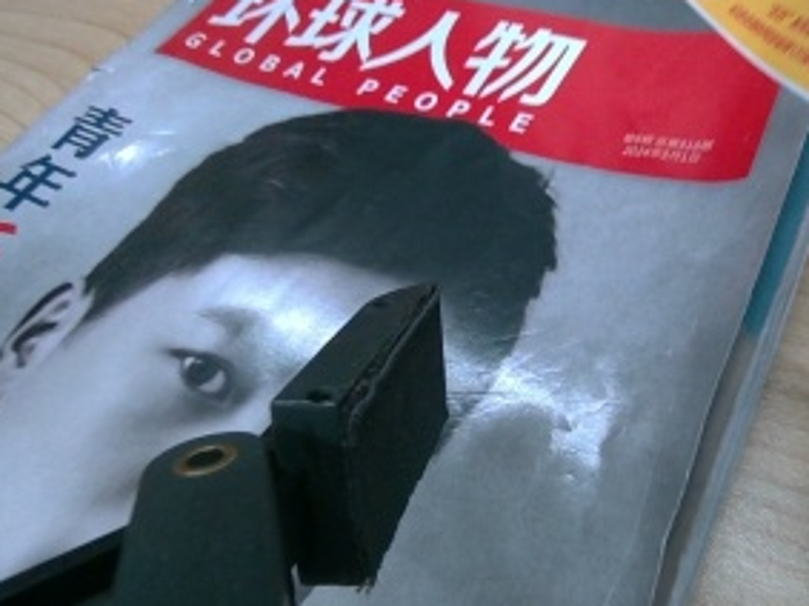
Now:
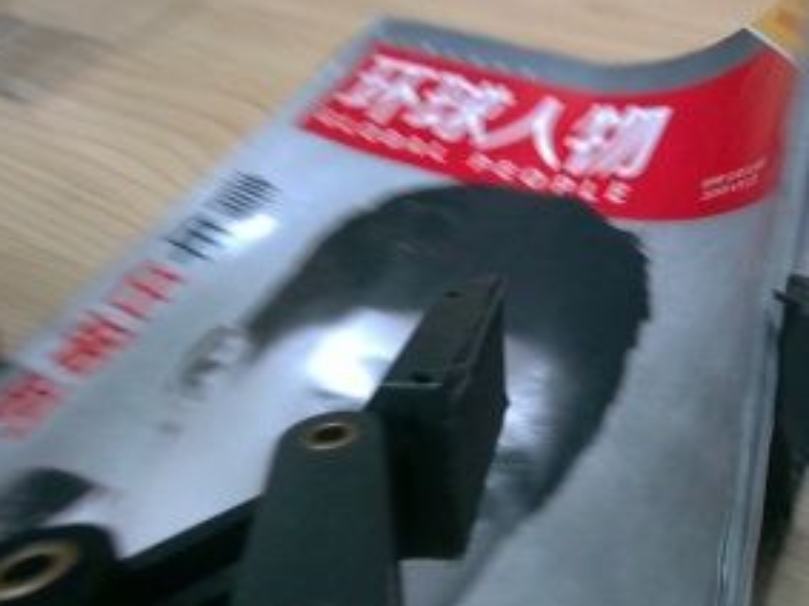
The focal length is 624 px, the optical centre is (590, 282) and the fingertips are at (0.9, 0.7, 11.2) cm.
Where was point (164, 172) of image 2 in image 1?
[7, 112]
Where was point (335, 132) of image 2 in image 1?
[203, 58]
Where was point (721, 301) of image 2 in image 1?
[647, 268]
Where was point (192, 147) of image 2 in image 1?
[42, 82]
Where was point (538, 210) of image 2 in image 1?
[431, 139]
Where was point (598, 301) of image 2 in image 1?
[496, 243]
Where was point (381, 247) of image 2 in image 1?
[251, 185]
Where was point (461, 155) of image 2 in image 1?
[344, 78]
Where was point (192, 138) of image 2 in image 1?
[42, 72]
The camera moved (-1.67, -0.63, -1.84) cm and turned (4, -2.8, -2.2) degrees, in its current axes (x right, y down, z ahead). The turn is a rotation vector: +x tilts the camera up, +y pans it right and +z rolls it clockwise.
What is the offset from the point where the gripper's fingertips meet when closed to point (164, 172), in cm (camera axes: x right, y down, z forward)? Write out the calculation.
Match in image 1: (7, 112)
Lens distortion: small
With the camera's turn undone = (7, 112) rotated by (-4, 2.8, 2.2) degrees = (76, 144)
Parallax in x = 76 - 164 = -88 px
Pixels from centre = 76 - 590 = -514 px
Depth = (focal length * move right - pixels from centre * move ahead) / parallax = (624 * (-1.67) - (-514) * (-1.84)) / (-88) = (-1042.08 - 945.76) / (-88) = -1987.84 / (-88) = 22.6 cm
Right of the camera ≈ -15.6 cm
Down from the camera ≈ -4.0 cm
Offset = (right, down, depth) - fingertips = (-15.6, -4.0, 22.6) - (0.9, 0.7, 11.2) = (-16.5, -4.7, 11.4) cm
Would the fingertips close on that exact spot? no
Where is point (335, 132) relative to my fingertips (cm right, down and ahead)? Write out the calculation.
Match in image 1: (203, 58)
Lens distortion: small
With the camera's turn undone = (203, 58) rotated by (-4, 2.8, 2.2) degrees = (260, 98)
Parallax in x = 260 - 335 = -75 px
Pixels from centre = 260 - 590 = -330 px
Depth = (focal length * move right - pixels from centre * move ahead) / parallax = (624 * (-1.67) - (-330) * (-1.84)) / (-75) = (-1042.08 - 607.2) / (-75) = -1649.28 / (-75) = 22.0 cm
Right of the camera = (x - centre x) * depth / focal length = (335 - 590) * 22.0 / 624 = -9.0 cm
Down from the camera = (y - centre y) * depth / focal length = (132 - 282) * 22.0 / 624 = -5.3 cm
Offset = (right, down, depth) - fingertips = (-9.0, -5.3, 22.0) - (0.9, 0.7, 11.2) = (-9.9, -6.0, 10.8) cm
Would the fingertips close on that exact spot? no
